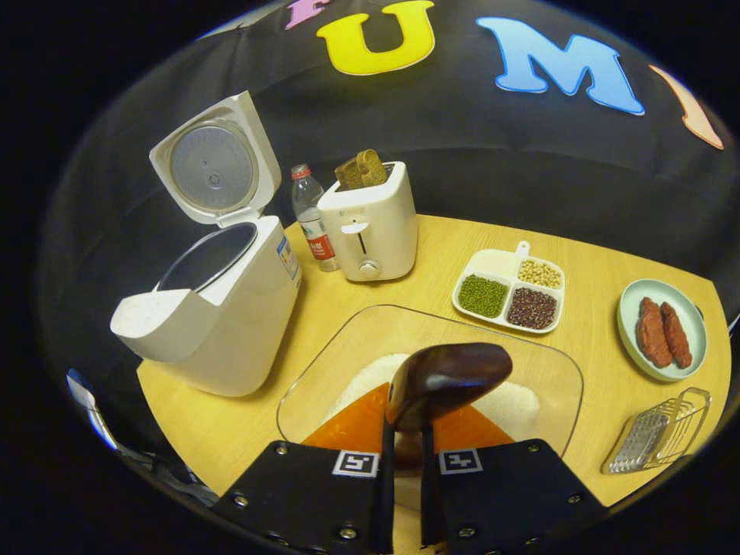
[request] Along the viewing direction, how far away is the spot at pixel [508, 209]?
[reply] 50.7 centimetres
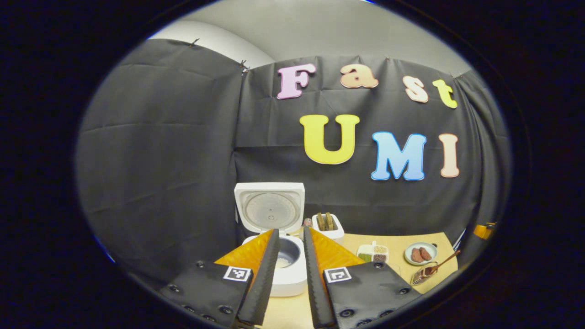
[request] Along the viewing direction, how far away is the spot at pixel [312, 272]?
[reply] 6.6 centimetres
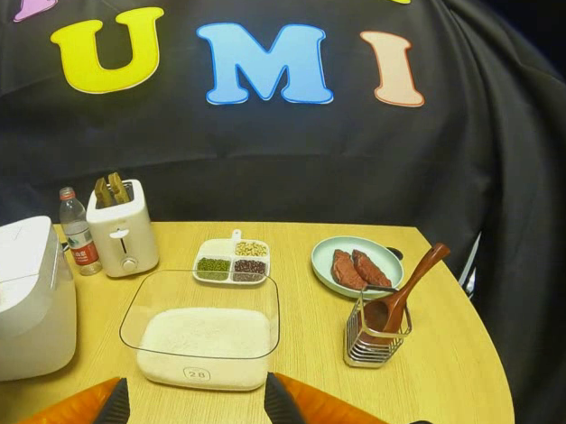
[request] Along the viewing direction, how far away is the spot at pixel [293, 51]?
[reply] 71.8 centimetres
